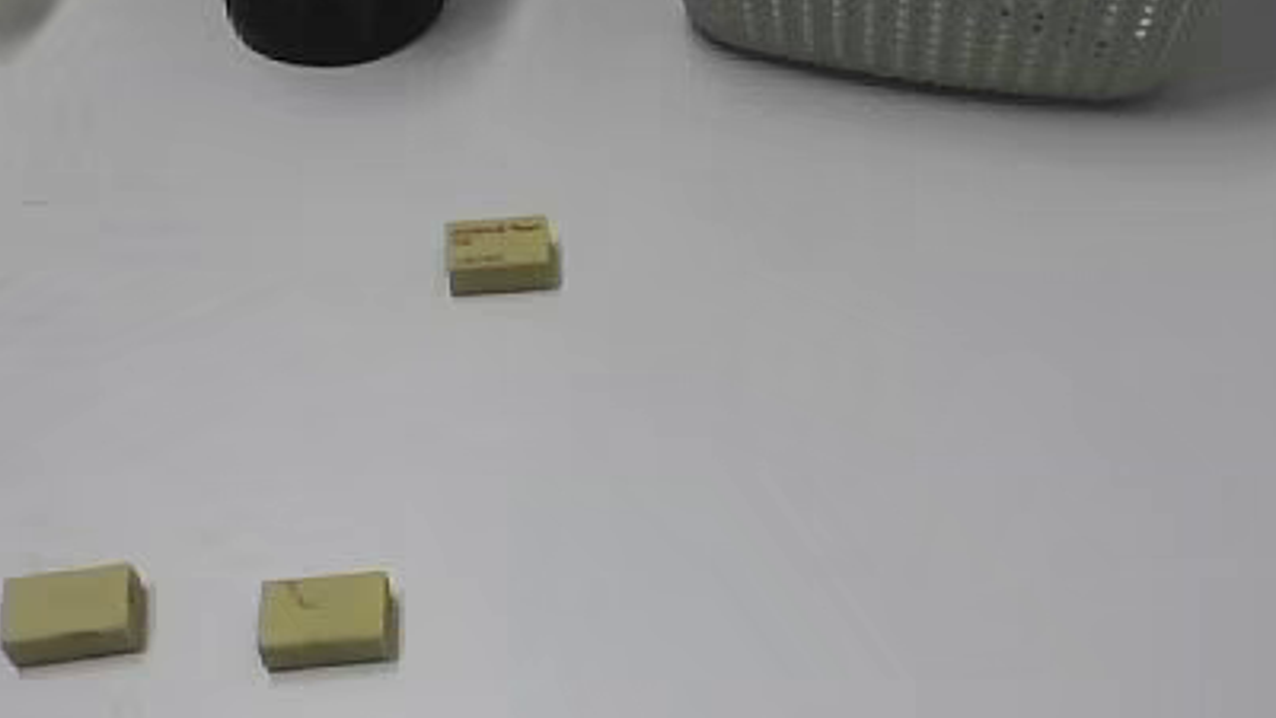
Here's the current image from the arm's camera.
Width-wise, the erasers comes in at 23 millimetres.
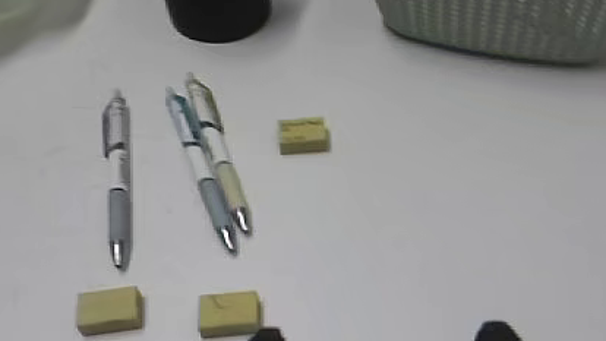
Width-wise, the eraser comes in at 22 millimetres.
